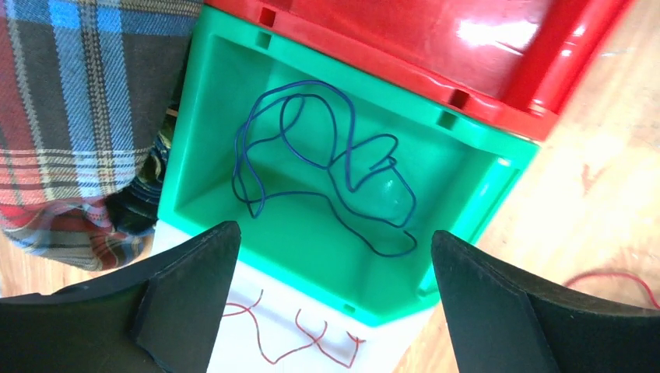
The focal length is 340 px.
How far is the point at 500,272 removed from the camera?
0.093m

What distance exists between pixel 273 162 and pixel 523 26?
18.0 centimetres

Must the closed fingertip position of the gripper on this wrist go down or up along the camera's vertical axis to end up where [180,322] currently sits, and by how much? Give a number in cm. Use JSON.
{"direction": "down", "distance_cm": 1.9}

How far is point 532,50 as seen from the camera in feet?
0.600

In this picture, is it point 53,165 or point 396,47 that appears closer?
point 53,165

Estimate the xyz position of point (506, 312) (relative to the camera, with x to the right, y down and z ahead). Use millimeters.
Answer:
(42, 30, 82)

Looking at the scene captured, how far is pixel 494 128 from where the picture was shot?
14.3 cm

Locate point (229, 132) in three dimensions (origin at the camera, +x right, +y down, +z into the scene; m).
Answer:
(-0.067, -0.037, 0.214)

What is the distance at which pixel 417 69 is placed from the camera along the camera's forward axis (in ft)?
0.452

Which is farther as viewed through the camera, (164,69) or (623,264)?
(623,264)

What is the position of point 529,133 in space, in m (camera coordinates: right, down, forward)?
(0.093, -0.027, 0.161)

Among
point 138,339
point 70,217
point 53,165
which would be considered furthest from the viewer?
point 70,217

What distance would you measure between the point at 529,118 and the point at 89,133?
186 mm

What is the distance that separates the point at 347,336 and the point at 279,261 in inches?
5.43

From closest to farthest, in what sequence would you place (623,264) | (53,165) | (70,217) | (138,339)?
(138,339), (53,165), (70,217), (623,264)

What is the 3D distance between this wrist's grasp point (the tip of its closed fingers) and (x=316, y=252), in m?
0.065

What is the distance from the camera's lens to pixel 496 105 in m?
0.135

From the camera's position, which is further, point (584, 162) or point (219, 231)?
point (584, 162)

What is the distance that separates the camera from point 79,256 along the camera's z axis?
0.200 meters

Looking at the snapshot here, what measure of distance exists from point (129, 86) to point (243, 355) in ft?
0.707

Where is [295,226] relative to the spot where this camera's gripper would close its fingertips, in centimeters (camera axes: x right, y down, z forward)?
(-2.7, 0.6, 7.7)

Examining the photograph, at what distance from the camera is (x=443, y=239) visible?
131 millimetres

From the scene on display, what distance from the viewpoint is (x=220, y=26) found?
0.496ft

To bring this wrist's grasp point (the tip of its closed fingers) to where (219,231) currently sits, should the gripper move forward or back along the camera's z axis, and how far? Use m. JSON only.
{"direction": "back", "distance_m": 0.021}

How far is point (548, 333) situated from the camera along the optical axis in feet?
0.217

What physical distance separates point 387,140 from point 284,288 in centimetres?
11.5

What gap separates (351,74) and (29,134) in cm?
12.3
